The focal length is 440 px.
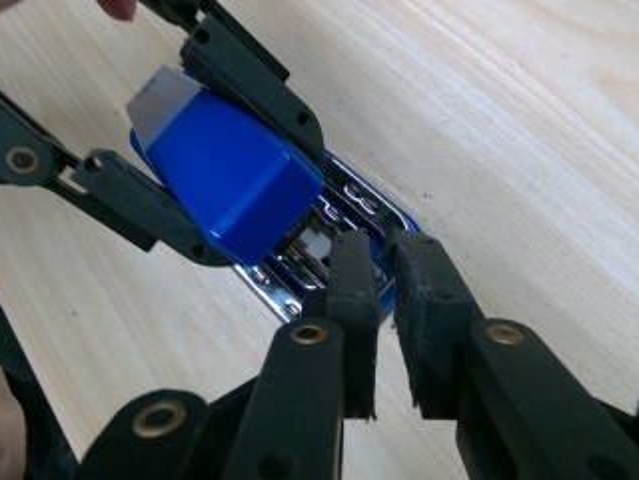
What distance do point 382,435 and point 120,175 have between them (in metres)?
0.11

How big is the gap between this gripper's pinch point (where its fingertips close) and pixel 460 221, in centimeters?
5.6

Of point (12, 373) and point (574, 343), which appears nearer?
point (574, 343)

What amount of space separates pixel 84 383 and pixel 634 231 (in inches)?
8.27

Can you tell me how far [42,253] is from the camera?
0.20 meters

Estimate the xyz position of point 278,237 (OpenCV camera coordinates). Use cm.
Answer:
(-0.8, -0.1, 8.9)

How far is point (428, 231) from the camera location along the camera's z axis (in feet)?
0.51

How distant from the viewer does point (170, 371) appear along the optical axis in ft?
0.56

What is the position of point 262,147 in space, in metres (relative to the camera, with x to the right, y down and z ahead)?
(-0.011, -0.018, 0.087)

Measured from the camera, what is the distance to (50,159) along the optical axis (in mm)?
85

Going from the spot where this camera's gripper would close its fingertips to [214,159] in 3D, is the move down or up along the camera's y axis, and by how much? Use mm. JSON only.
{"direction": "up", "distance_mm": 23}

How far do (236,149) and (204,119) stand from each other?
16 millimetres

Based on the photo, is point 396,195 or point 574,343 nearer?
point 574,343

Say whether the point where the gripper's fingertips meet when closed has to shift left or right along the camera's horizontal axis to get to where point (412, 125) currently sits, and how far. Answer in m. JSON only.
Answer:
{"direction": "right", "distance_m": 0.021}

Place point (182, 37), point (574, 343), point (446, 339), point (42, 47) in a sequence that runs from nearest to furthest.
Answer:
point (446, 339), point (574, 343), point (182, 37), point (42, 47)

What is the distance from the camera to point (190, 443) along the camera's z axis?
0.04m

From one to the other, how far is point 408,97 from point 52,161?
0.13 m

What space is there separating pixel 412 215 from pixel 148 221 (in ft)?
0.31

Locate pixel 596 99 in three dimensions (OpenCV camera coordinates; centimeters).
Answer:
(10.0, -5.1, 15.0)

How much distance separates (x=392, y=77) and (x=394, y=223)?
0.225 ft

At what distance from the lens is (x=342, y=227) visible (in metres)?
0.15

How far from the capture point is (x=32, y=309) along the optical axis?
194mm

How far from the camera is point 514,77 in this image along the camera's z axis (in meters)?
0.16

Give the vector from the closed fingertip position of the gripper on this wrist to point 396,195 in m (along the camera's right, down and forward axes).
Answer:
(0.013, -0.023, 0.050)

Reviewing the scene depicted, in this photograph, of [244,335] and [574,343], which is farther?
[244,335]

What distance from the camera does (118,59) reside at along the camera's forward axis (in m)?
0.22

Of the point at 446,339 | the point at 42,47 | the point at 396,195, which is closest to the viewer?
the point at 446,339
